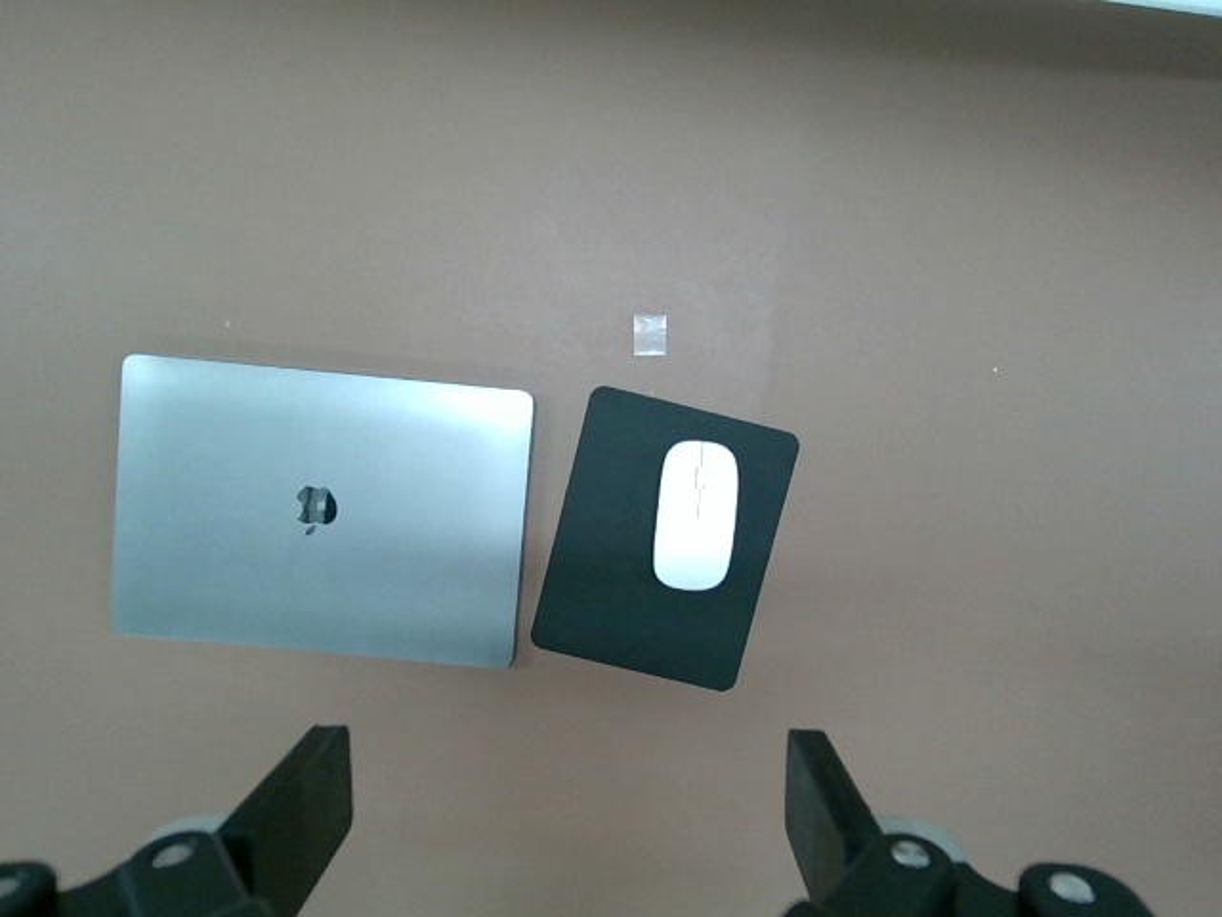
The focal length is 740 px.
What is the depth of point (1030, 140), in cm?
54.8
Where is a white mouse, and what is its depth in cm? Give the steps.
Pixel: (697, 495)
Edges: (689, 588), (703, 442)
Size in the image = √((703 − 689)² + (588 − 442)²) = 147 px
Actual size ≈ 11.1 cm
Depth = focal length × actual size ÷ size in the image = 740 × 11.1 ÷ 147 = 55.9 cm
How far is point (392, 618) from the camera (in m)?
0.554
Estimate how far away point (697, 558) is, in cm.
55.9
